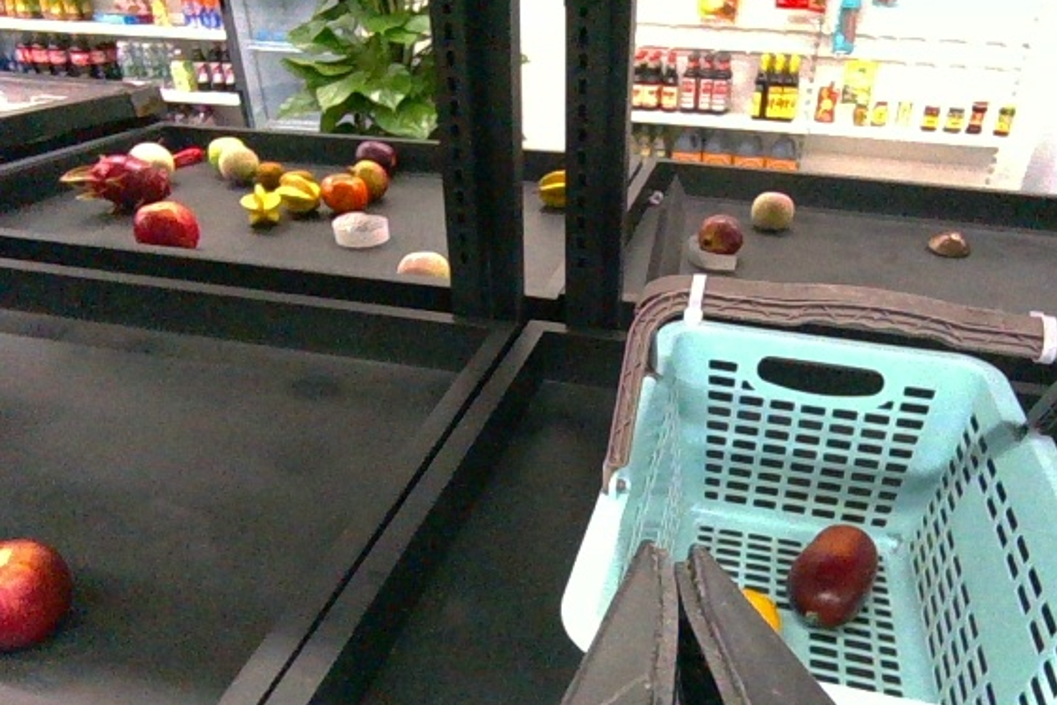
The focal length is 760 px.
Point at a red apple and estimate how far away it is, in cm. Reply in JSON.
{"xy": [31, 589], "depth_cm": 56.1}
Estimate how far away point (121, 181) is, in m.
1.433
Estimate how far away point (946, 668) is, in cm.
54.3
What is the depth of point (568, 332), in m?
0.925
